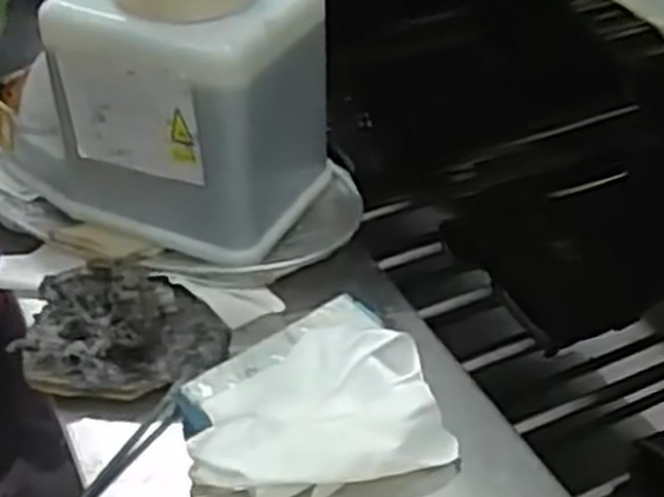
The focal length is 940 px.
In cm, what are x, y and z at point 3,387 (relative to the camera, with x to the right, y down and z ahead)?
(-37.7, 16.0, 109.7)

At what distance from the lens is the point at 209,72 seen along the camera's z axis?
58.9 cm

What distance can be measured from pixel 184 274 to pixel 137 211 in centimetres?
7.3

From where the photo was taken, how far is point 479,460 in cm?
54.7

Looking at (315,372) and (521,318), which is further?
(521,318)

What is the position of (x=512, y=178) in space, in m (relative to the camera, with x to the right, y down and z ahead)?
(0.145, -0.056, 0.754)

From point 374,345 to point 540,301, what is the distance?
0.648ft

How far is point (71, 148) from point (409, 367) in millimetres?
306

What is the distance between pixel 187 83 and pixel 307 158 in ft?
0.470

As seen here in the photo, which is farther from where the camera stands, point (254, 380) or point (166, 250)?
point (166, 250)

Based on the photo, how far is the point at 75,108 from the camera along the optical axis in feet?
2.138

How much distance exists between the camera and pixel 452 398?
1.913 feet

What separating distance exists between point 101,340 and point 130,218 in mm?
131

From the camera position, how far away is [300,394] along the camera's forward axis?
554mm

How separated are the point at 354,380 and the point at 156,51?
0.237 meters

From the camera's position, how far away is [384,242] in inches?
30.36

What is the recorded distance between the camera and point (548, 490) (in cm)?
53.1

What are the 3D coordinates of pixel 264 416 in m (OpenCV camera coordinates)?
(-0.039, 0.097, 0.541)

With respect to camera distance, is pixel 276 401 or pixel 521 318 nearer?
pixel 276 401

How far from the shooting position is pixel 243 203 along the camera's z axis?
0.683 meters

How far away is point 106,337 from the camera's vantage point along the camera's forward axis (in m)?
0.582

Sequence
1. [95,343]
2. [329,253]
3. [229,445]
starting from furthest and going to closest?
[329,253]
[95,343]
[229,445]

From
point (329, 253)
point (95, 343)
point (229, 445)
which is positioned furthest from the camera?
point (329, 253)
